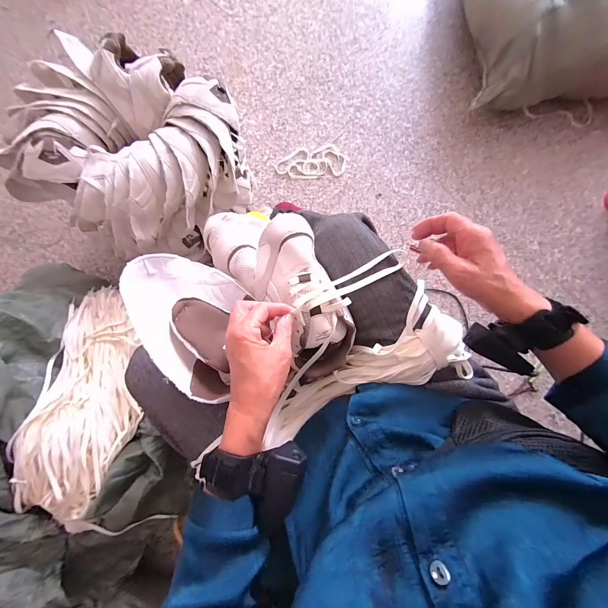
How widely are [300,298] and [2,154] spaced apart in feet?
2.211

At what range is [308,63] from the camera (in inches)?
36.27

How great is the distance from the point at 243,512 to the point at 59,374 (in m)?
0.552

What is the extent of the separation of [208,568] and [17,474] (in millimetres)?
536

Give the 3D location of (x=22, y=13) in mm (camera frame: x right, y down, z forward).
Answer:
(-984, -1014, 960)

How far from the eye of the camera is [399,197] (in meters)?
0.851

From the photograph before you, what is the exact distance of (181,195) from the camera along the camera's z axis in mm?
548

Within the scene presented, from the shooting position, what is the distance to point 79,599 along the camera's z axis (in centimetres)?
58.9

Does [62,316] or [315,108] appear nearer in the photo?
[62,316]

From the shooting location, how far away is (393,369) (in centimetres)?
36.8

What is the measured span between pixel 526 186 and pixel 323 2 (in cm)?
92.9

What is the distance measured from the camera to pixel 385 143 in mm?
876

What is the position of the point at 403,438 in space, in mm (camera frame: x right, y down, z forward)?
(109, 148, 302)

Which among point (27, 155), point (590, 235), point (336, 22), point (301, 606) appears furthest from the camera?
point (336, 22)

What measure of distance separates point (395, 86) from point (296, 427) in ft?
3.521

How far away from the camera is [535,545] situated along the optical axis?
185mm

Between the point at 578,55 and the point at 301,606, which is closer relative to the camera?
the point at 301,606

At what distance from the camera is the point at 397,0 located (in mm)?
939

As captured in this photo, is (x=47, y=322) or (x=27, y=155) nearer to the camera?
(x=27, y=155)

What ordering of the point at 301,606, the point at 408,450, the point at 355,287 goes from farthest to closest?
the point at 355,287 → the point at 408,450 → the point at 301,606

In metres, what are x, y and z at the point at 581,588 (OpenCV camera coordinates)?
(0.150, 0.153, 0.148)

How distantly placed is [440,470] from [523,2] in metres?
1.040

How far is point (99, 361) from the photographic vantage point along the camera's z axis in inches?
23.66
